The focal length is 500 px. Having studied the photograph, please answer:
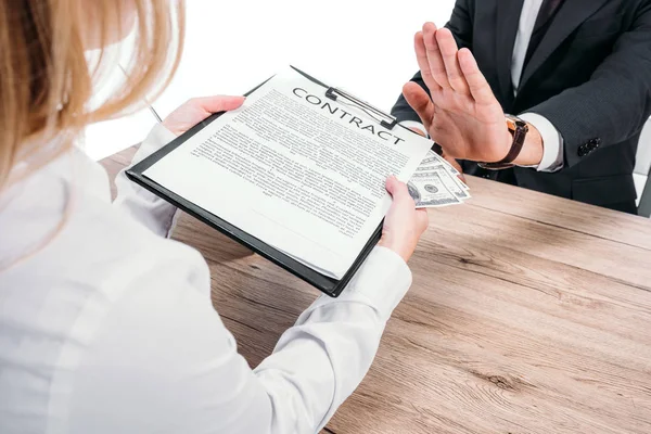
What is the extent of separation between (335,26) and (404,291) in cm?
256

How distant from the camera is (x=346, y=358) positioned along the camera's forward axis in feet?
1.74

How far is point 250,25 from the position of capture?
2.98 m

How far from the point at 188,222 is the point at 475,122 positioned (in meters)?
0.54

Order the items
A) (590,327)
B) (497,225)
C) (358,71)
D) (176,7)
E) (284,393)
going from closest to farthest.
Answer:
1. (176,7)
2. (284,393)
3. (590,327)
4. (497,225)
5. (358,71)

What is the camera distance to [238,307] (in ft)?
2.33

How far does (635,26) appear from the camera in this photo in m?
1.05

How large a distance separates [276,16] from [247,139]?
8.37 ft

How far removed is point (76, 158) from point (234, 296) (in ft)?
1.35

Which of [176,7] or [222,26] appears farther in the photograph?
[222,26]

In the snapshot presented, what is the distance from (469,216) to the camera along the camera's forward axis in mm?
881

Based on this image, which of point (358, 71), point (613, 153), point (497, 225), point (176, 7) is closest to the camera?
point (176, 7)

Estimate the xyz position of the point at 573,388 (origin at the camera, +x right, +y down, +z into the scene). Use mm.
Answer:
(302, 209, 607)

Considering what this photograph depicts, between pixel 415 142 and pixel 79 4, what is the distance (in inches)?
22.2

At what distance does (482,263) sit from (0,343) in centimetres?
66

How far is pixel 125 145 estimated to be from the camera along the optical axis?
2428mm

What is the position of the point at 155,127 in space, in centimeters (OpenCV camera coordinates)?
(-26, -14, 78)

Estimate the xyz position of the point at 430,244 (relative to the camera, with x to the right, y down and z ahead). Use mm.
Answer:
(173, 46, 822)

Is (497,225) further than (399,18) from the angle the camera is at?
No

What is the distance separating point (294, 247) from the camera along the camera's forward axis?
57cm

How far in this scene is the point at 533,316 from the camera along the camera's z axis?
0.69 meters

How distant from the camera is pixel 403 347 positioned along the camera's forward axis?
25.8 inches
